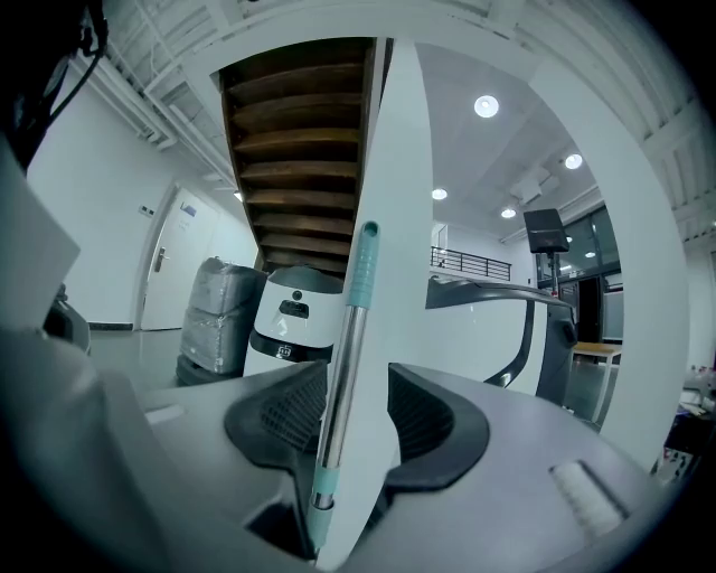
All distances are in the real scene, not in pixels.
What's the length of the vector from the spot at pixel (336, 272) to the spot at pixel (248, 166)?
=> Around 1.50 metres.
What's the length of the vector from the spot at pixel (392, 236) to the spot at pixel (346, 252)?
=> Around 1.69 metres.
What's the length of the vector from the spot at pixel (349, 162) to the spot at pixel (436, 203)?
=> Around 5.62 metres.
